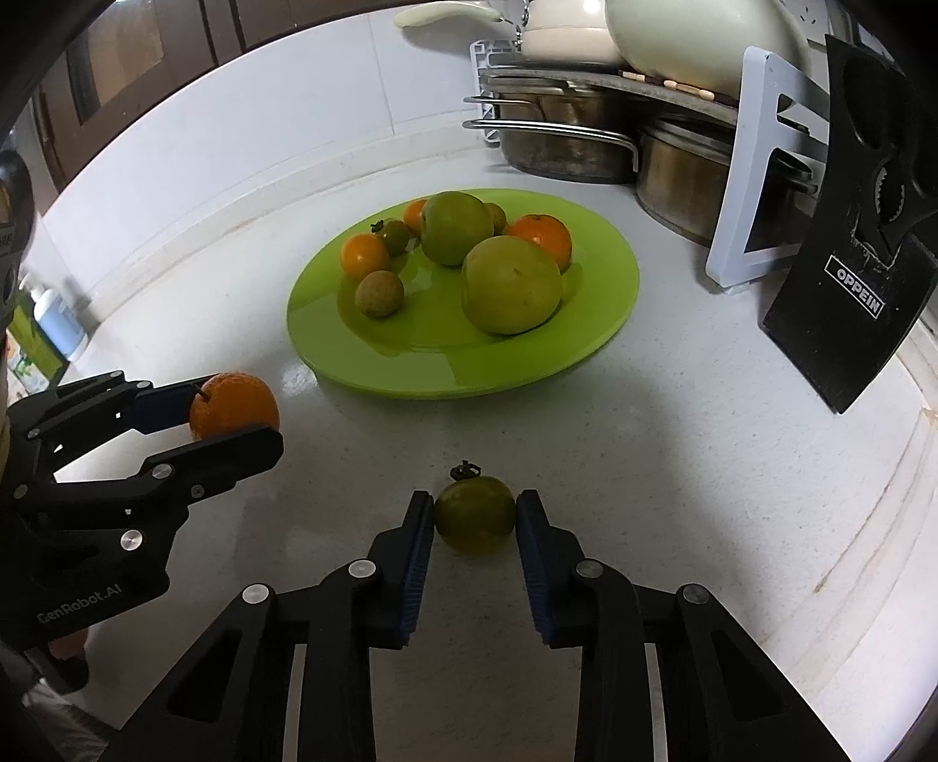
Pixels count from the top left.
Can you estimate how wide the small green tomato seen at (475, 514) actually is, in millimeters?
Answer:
27 millimeters
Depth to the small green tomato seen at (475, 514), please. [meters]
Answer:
0.113 meters
